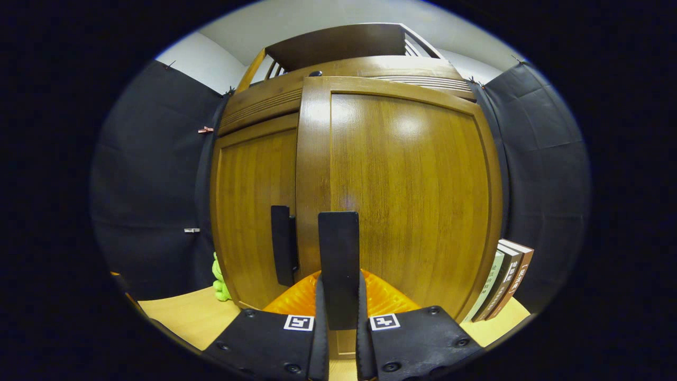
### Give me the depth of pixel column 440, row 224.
Approx. 18.5 cm.

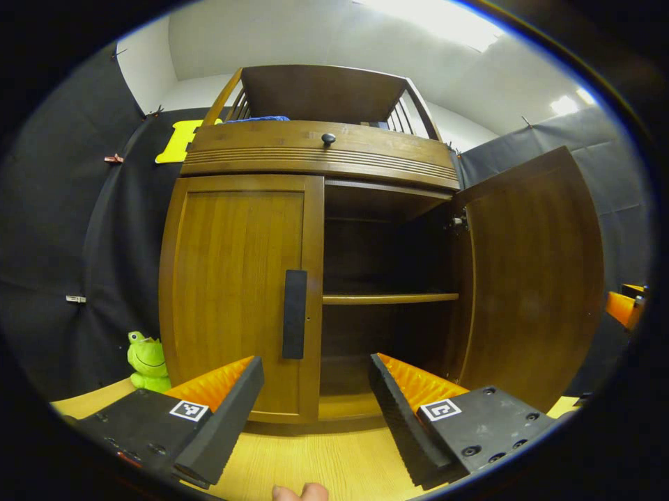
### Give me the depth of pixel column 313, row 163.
Approx. 37.6 cm.

